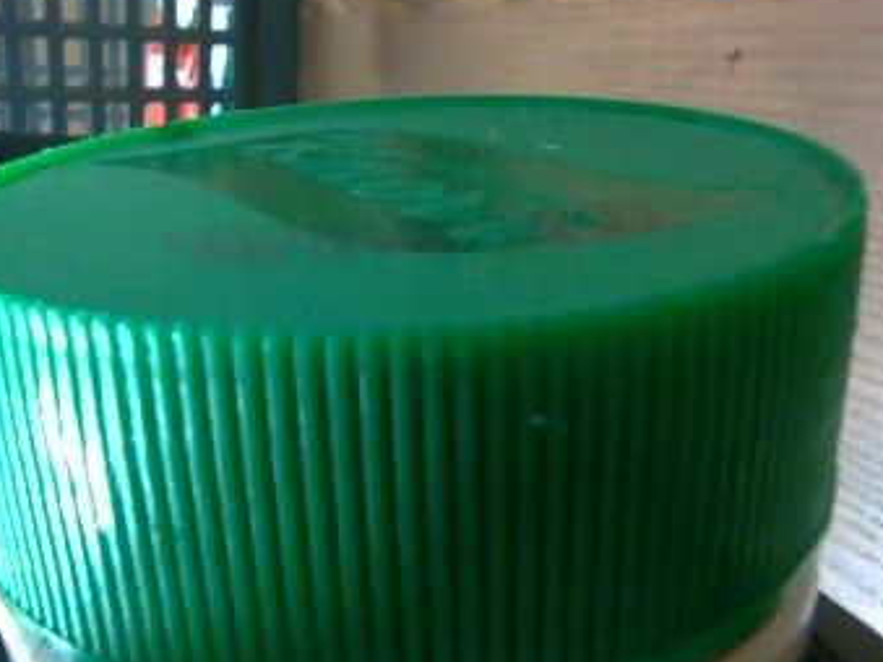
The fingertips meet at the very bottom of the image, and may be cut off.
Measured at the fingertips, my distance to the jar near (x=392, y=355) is 0.056 metres.
